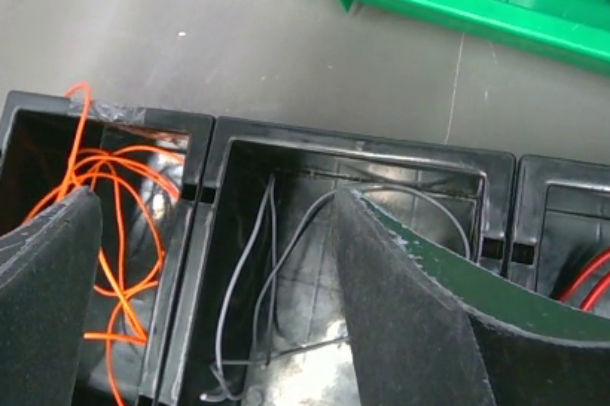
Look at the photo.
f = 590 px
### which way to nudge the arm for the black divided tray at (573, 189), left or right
Should be right.

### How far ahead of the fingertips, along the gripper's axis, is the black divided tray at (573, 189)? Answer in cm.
Estimated 2.9 centimeters.

